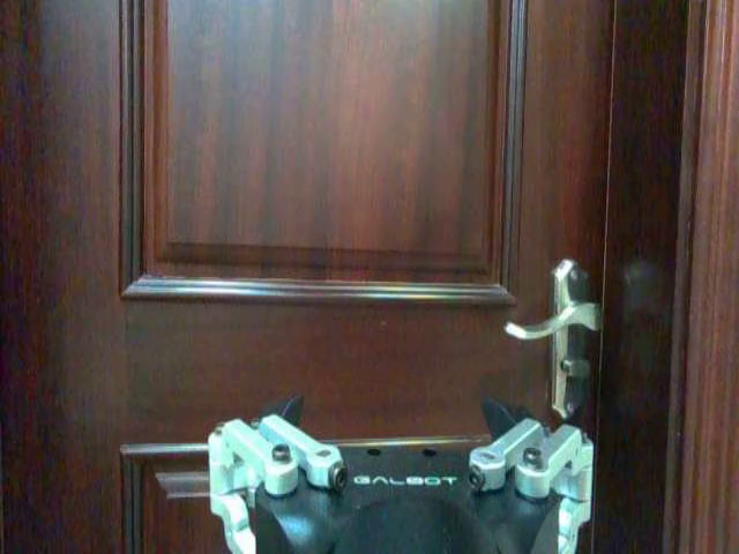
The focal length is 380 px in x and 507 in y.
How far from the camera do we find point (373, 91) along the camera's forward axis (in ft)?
1.451

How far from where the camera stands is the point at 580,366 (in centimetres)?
45.6

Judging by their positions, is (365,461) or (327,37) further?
(327,37)

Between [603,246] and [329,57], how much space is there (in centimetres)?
38.1

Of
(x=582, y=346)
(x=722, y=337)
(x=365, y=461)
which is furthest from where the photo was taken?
(x=582, y=346)

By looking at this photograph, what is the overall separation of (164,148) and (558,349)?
1.617 ft

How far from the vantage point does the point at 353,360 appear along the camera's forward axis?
17.69 inches

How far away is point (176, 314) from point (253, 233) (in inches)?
4.30

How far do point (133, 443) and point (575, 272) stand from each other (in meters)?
0.543

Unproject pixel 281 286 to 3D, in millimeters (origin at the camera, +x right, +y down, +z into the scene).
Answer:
(-111, 5, 436)

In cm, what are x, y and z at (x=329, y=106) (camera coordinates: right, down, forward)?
(-5.5, -15.2, 43.6)

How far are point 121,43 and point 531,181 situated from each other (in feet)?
1.583

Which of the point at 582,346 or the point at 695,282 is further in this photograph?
the point at 582,346

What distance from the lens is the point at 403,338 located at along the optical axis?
0.456 meters

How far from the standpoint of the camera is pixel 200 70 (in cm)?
41.4

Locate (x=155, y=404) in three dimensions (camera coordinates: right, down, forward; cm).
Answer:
(-25.0, 10.4, 42.0)

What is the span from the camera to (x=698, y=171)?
0.373 meters

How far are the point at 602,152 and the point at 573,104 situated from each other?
0.196 ft

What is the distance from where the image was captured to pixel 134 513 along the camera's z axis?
1.387ft

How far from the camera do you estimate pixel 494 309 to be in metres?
0.469

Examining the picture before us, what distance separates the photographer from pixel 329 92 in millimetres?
435

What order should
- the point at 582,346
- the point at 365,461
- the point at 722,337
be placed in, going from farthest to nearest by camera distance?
the point at 582,346 > the point at 722,337 > the point at 365,461

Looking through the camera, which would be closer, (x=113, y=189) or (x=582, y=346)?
(x=113, y=189)
